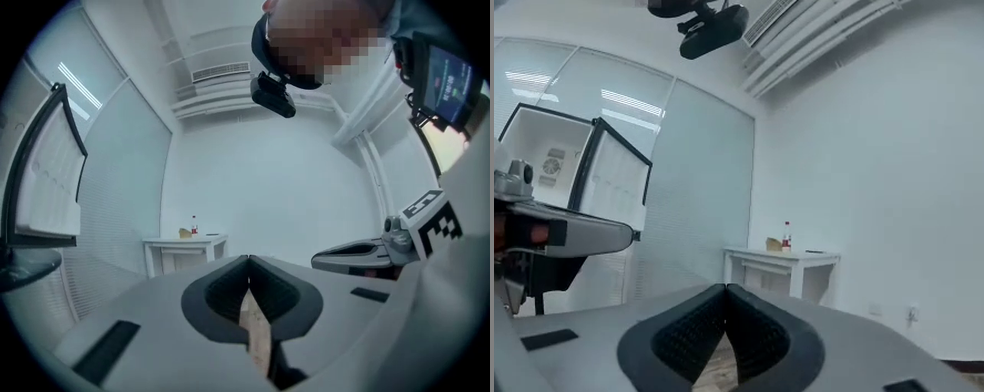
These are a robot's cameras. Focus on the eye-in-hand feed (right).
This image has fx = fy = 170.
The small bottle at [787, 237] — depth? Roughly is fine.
121 centimeters
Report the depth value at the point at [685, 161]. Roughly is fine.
142 centimeters
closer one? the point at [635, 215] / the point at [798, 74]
the point at [635, 215]
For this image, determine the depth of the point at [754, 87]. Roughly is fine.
200 centimeters
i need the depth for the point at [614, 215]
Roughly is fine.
58 centimeters
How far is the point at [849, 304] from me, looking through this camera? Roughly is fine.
99 centimeters
